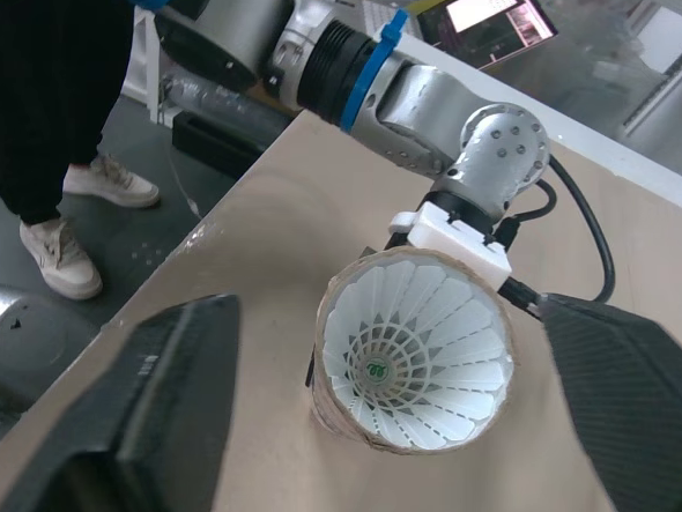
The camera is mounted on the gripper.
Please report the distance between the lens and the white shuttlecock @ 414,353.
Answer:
Roughly 21.7 centimetres.
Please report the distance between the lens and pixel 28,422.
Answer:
Roughly 21.8 centimetres.
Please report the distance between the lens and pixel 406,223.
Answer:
Roughly 23.8 centimetres.
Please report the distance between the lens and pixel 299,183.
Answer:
Roughly 39.3 centimetres.
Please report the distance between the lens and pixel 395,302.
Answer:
Roughly 20.9 centimetres.
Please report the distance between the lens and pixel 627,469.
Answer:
Roughly 7.1 centimetres.
